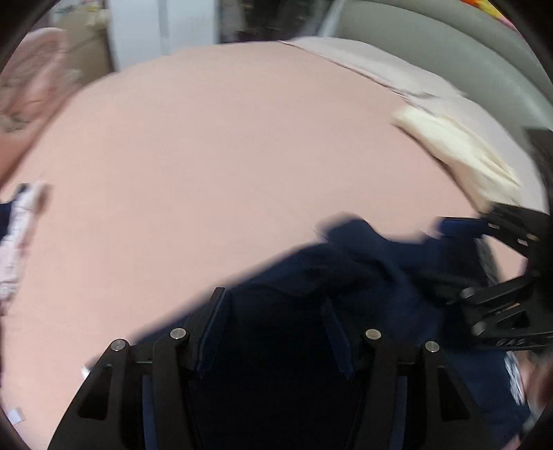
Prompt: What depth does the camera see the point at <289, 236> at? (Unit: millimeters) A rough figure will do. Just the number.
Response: 159

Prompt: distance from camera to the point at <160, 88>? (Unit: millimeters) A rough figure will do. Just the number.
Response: 311

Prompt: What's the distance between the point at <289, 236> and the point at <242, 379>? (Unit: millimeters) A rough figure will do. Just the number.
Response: 104

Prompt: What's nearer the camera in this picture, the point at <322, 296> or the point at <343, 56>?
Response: point at <322, 296>

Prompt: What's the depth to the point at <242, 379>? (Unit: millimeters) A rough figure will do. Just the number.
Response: 100

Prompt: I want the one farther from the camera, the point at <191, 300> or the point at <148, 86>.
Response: point at <148, 86>

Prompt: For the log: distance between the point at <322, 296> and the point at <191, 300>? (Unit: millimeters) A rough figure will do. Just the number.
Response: 84

